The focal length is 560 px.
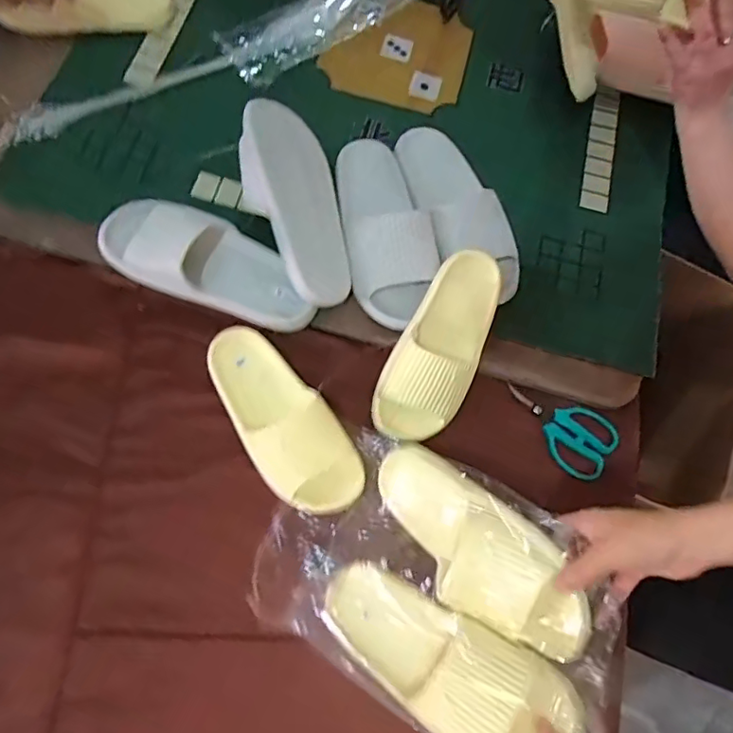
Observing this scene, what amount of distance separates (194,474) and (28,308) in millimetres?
286

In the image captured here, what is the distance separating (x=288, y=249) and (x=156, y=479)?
1.004 ft

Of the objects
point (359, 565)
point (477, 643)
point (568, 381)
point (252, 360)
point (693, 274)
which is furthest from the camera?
point (693, 274)

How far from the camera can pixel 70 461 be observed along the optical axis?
0.63 m

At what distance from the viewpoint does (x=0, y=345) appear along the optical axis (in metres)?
0.66

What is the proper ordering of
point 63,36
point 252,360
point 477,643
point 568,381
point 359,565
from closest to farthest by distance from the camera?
1. point 477,643
2. point 359,565
3. point 252,360
4. point 568,381
5. point 63,36

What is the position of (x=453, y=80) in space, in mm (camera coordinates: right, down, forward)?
(134, -443, 865)

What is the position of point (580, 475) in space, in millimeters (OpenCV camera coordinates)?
(262, 134, 688)

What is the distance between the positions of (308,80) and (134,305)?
41.1cm

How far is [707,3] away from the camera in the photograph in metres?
0.59

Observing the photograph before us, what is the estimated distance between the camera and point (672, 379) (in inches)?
38.44

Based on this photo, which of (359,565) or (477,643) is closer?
(477,643)

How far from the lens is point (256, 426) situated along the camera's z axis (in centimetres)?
62.7

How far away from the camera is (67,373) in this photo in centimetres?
65.7

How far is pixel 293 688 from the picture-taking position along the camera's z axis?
2.310 ft

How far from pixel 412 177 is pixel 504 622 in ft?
1.79

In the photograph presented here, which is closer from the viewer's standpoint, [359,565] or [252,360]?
[359,565]

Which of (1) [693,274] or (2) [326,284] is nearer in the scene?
(2) [326,284]

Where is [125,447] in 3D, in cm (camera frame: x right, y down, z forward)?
(-27.5, 9.2, 63.9)

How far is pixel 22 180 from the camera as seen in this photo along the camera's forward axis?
71.8cm

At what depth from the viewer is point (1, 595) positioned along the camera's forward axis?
23.98 inches

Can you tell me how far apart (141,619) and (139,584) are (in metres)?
0.04

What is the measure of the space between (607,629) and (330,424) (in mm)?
334
